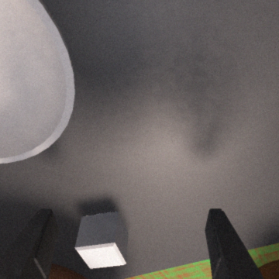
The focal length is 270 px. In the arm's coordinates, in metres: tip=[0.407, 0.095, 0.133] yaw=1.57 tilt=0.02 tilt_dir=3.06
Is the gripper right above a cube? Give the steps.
Cube: pixel (102, 240)
Where the gripper would land: (134, 172)
Error right in the picture ≈ -0.021 m
Error up in the picture ≈ -0.038 m
Picture right, in the arm's axes = (cos(yaw), sin(yaw)) = (cos(1.57), sin(1.57)) = (0.001, 1.000)
Picture up, in the arm's axes = (-sin(yaw), cos(yaw)) = (-1.000, 0.001)
Move = error right × picture right + error up × picture up = -0.021 × (0.001, 1.000) + (-0.038) × (-1.000, 0.001) = (0.038, -0.021) m
Target = tip + move = (0.407, 0.095) + (0.038, -0.021) = (0.445, 0.074) m
Distance to move = √(0.038² + (-0.021)²) = 0.043 m
Lined up (within 0.02 m)? 0.043 ≥ 0.02, so no
